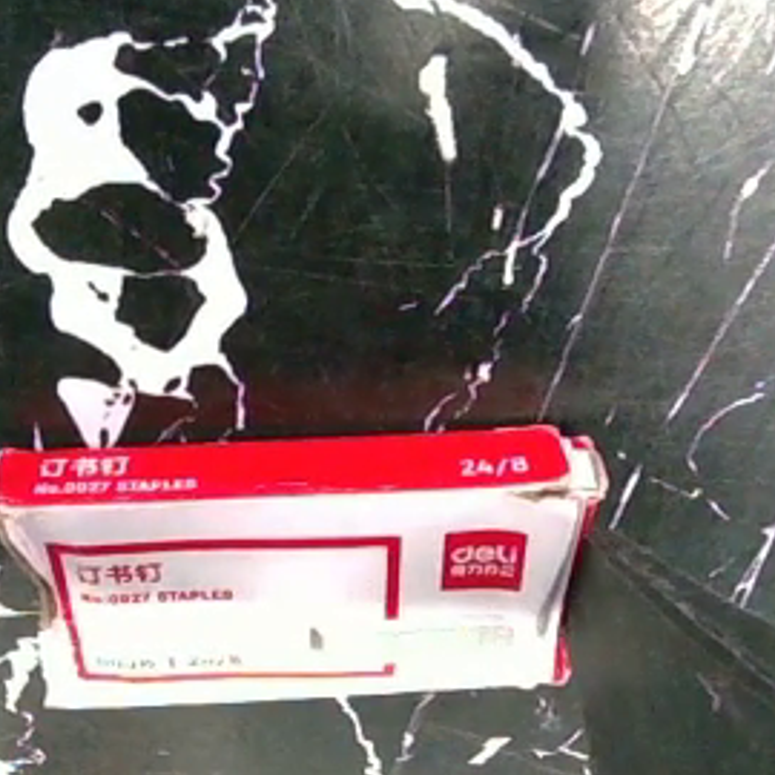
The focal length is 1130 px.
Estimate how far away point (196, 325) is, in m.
0.128
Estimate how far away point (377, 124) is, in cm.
11.3
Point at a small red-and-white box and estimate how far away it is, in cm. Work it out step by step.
Position in the image: (256, 569)
Endpoints: (38, 580), (575, 555)
Apparent span = √((575 - 38)² + (580 - 555)²) = 538 px
Physical span ≈ 6.6 cm
Distance from the camera = focal length × physical span / apparent span = 1130 × 6.6 / 538 = 13.9 cm
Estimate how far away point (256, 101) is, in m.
0.111
